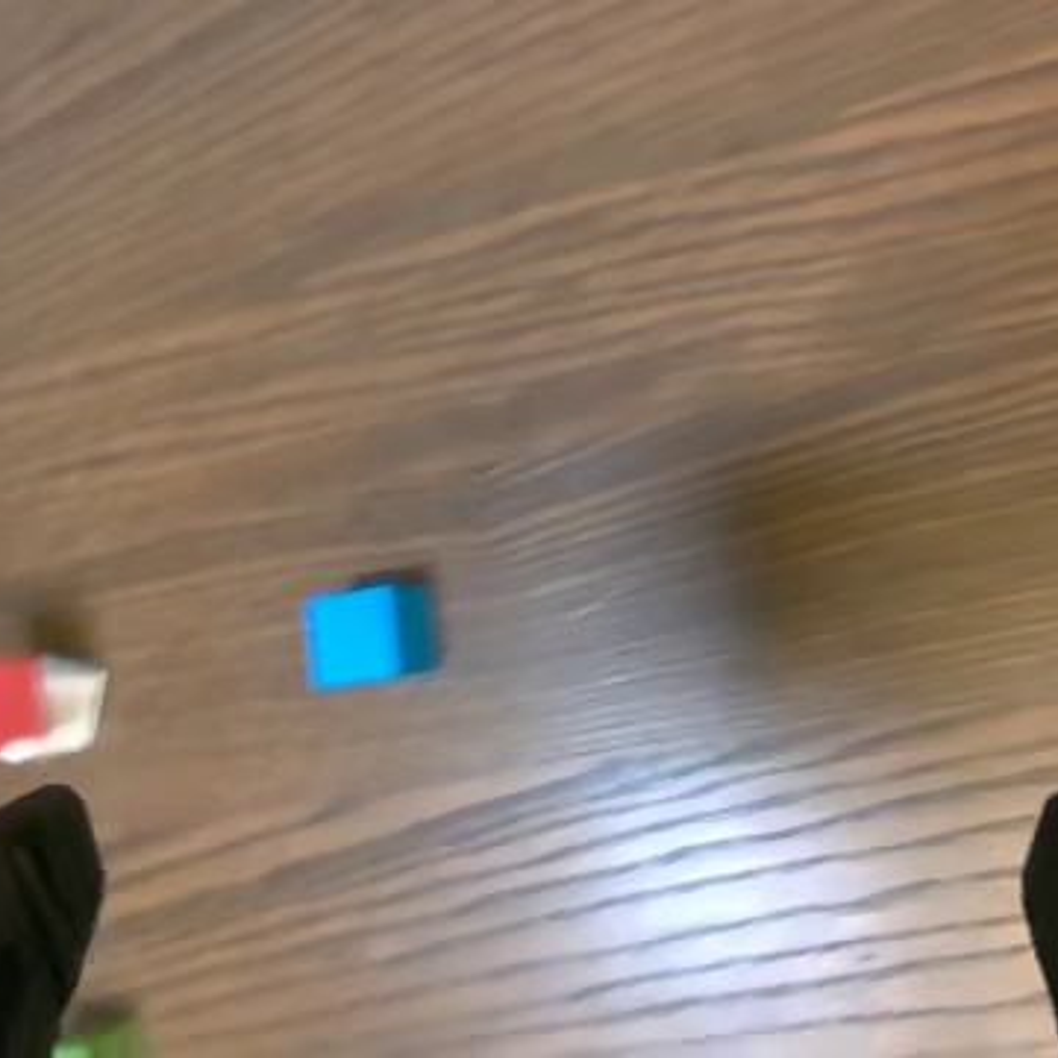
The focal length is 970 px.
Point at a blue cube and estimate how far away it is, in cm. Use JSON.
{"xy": [365, 633], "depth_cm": 26.4}
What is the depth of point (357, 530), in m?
0.296
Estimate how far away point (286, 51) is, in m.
0.323
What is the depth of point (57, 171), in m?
0.348
